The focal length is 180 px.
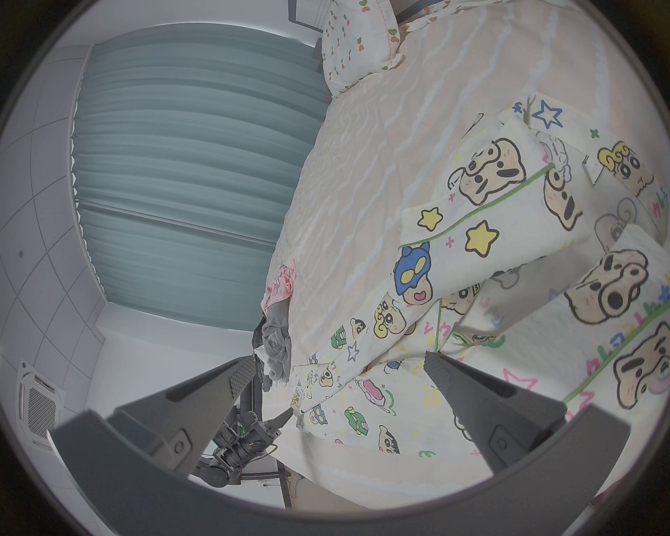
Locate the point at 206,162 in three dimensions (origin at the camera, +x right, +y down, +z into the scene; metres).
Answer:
(-1.009, -0.838, 1.113)

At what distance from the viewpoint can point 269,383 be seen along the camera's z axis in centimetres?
75.7

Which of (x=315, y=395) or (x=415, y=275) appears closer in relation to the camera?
(x=415, y=275)

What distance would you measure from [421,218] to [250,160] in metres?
1.514

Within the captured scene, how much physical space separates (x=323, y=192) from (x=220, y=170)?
3.944 ft

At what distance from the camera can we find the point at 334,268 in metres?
0.369

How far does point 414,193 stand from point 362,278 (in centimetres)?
14.1

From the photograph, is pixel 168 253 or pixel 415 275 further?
pixel 168 253

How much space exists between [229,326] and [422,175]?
9.410ft

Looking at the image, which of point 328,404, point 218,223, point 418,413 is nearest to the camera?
point 418,413

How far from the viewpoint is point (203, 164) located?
3.663 ft

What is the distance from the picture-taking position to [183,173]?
43.21 inches

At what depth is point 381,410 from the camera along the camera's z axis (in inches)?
6.50

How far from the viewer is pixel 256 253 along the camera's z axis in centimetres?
174.1

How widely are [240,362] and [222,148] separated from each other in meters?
1.612

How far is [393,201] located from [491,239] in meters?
0.170

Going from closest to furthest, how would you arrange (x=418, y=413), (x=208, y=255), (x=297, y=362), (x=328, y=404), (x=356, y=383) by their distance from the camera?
(x=418, y=413)
(x=356, y=383)
(x=328, y=404)
(x=297, y=362)
(x=208, y=255)

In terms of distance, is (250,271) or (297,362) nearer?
(297,362)

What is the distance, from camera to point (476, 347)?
9.6 cm

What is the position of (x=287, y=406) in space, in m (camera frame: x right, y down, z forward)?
(-0.157, 0.458, 0.499)

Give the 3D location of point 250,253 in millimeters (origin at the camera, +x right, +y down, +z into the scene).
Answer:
(-847, -146, 1726)

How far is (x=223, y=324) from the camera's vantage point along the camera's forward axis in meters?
2.299

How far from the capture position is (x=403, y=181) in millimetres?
225
